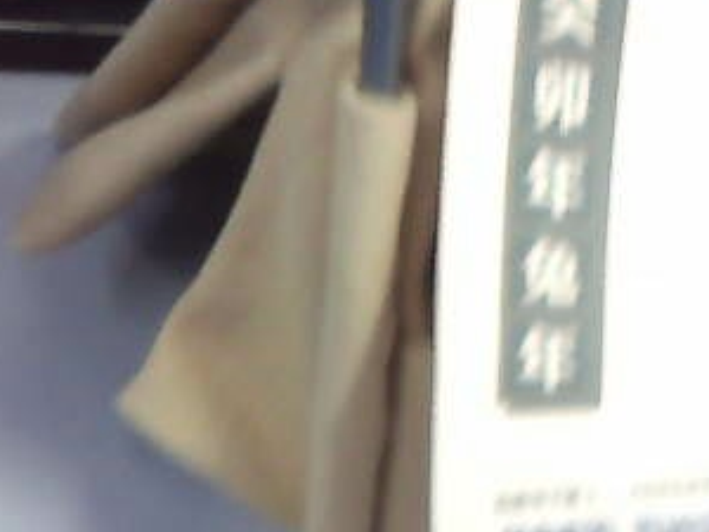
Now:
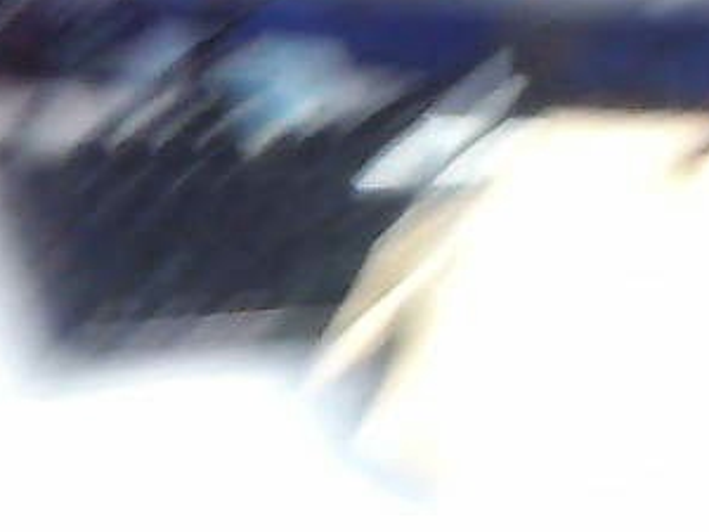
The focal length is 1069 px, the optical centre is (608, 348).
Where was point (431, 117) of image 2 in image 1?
out of view
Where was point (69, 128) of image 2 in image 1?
out of view
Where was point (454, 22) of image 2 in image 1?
out of view
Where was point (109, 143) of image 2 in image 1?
out of view
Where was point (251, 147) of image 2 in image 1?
out of view
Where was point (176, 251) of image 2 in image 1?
out of view
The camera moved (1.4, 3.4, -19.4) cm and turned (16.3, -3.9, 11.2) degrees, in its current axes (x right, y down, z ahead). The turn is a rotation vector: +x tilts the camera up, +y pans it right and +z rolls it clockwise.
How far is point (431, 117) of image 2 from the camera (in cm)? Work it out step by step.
In image 1: out of view, so can't triangulate
Depth by eye: about 56.4 cm
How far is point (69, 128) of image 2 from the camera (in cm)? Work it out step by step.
In image 1: out of view, so can't triangulate
Depth by eye: about 48.1 cm
